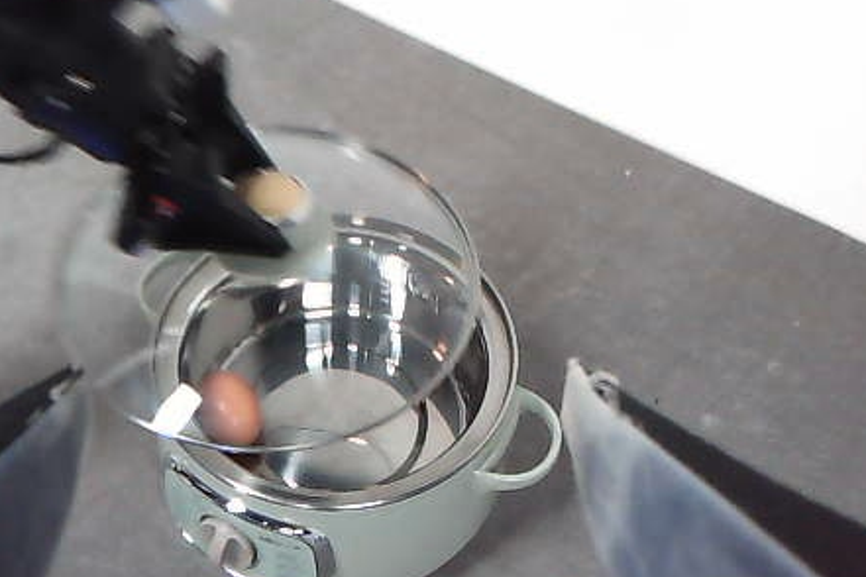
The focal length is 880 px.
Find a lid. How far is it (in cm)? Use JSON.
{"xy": [295, 350], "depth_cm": 66.4}
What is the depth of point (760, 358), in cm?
72.4
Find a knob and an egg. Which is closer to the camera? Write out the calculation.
Knob: at (230, 546), depth: about 51.3 cm
Egg: at (230, 413), depth: about 58.1 cm
Depths: 51.3 < 58.1
Closer to the camera: knob
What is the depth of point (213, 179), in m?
0.440
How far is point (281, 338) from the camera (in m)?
0.654
